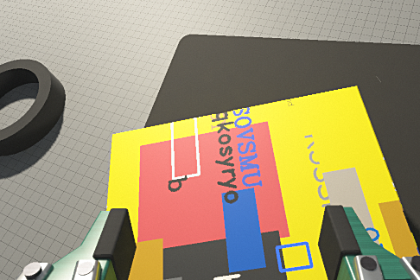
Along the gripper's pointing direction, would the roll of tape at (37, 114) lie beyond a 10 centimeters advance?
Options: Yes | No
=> Yes
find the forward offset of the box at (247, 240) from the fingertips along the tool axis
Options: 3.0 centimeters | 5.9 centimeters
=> 3.0 centimeters
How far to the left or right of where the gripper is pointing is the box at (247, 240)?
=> right: 1.0 centimeters
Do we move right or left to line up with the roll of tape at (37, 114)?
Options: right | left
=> left
